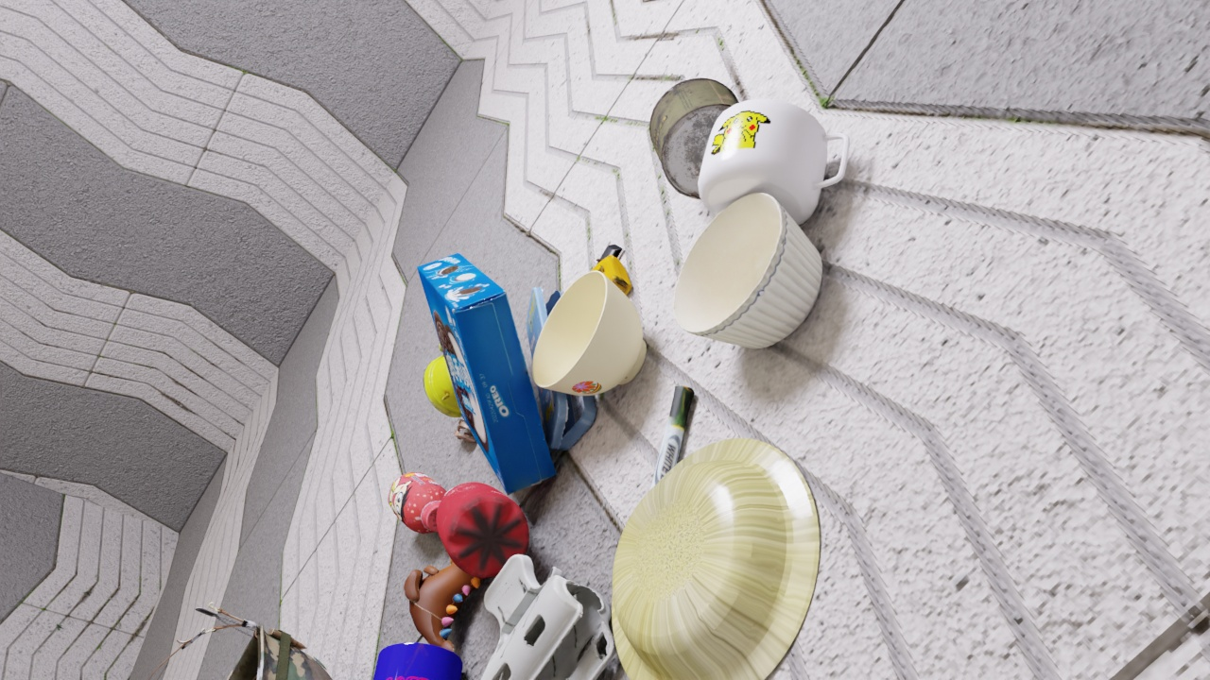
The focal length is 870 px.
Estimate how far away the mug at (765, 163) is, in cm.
66.9
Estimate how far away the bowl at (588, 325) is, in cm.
80.2
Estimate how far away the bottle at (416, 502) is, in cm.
102.7
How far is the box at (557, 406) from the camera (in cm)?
90.3
